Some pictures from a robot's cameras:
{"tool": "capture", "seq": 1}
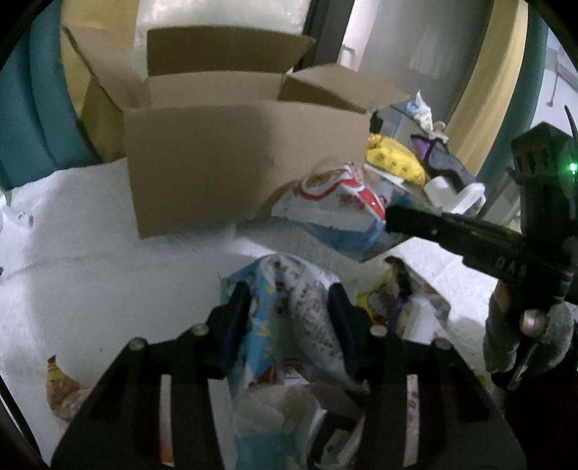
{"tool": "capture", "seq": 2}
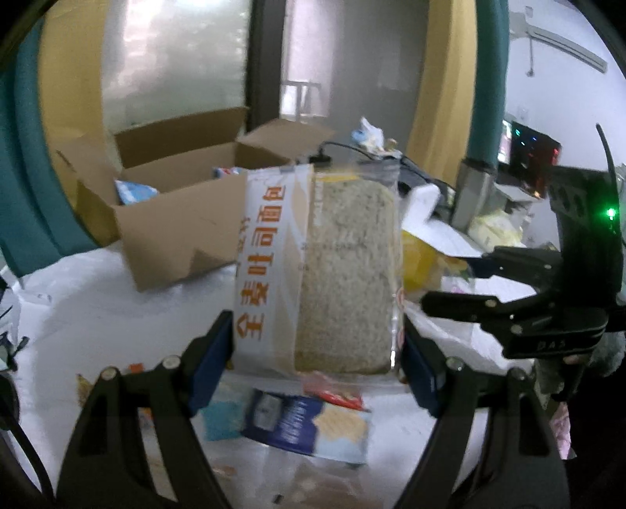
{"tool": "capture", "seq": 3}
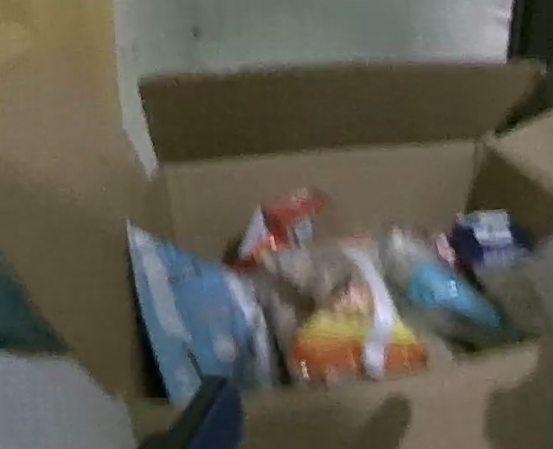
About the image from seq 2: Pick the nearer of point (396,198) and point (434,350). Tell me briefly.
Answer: Closer: point (434,350)
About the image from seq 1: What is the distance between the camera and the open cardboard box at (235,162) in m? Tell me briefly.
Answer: Close to 0.180 meters.
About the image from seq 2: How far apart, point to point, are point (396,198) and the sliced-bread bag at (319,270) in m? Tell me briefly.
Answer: Somewhere around 0.047 meters.
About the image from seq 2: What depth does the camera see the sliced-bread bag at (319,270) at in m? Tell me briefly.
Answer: Maybe 0.096 meters.
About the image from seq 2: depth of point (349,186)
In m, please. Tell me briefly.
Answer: Roughly 0.106 meters.
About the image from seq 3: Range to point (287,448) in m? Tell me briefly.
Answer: Depth: 0.175 meters.
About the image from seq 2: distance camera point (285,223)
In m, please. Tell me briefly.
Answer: The depth is 0.104 meters.
